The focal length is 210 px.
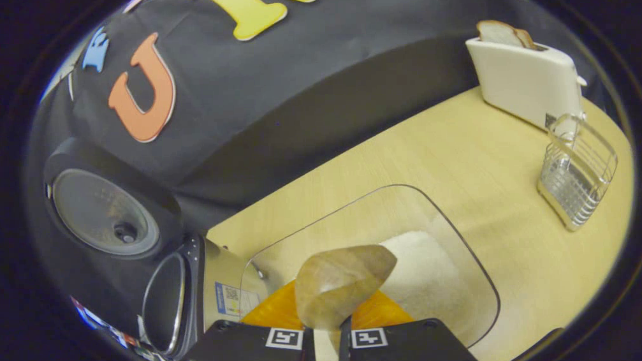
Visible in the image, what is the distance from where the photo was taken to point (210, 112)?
40.8 centimetres

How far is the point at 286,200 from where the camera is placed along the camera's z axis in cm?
48.7

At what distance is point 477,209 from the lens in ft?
0.733

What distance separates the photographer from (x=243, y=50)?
0.318m

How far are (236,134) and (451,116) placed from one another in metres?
0.480

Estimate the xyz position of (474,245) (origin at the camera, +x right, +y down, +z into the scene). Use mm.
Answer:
(188, 83, 195)

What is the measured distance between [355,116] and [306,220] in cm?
26.5

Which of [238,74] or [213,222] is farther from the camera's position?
[213,222]

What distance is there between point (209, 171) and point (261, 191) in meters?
0.169

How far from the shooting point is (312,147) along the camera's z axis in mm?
491

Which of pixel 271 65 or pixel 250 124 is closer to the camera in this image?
pixel 271 65

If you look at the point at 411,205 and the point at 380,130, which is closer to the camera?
the point at 411,205

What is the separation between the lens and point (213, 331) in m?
0.056

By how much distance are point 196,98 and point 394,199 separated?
47.3 cm

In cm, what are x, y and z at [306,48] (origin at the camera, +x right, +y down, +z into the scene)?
(-2.6, -28.1, 31.7)

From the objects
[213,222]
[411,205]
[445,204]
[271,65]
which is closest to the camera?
[445,204]

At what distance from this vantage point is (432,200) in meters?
0.277

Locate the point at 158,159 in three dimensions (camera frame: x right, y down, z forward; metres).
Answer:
(-0.485, -0.089, 0.487)

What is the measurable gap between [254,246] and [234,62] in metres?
0.450

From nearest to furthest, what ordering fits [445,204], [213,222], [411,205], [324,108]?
[445,204] → [411,205] → [324,108] → [213,222]

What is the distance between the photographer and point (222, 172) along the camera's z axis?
54.1 cm

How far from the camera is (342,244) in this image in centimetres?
30.7

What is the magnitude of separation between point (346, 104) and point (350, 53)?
12.4 centimetres
